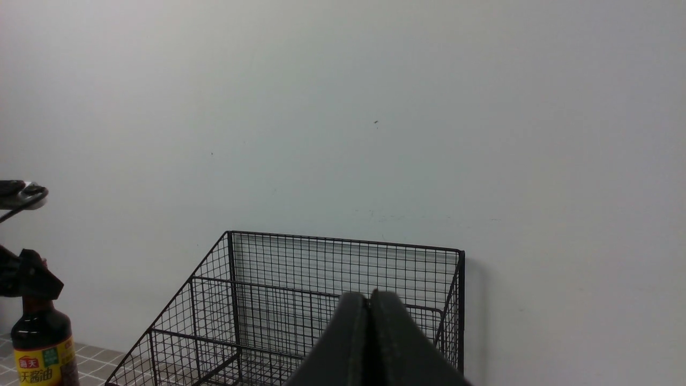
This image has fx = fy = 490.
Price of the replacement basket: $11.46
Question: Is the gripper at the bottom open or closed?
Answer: It looks closed

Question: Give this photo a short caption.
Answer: Black wire rack against a pale wall

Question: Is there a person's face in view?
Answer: No, there is no face in view.

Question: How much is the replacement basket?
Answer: The replacement basket is $11.46.

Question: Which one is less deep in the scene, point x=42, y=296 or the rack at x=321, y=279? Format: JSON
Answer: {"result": "point x=42, y=296"}

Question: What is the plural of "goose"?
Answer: The plural of "goose" is "geese".

